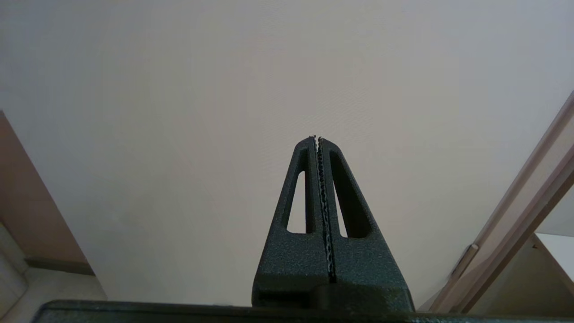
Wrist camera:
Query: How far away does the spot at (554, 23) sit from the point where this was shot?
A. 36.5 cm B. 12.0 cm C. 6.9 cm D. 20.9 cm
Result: A
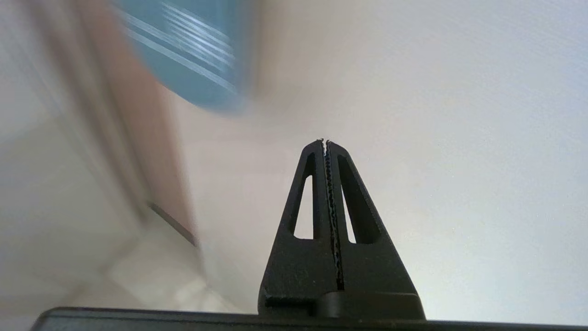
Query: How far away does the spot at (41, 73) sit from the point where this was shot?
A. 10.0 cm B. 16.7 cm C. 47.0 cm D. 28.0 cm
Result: C
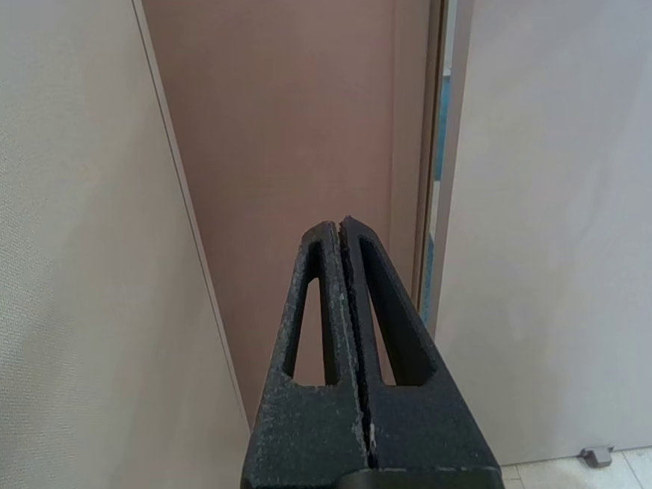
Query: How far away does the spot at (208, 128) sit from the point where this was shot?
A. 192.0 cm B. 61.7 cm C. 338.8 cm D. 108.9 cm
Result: B
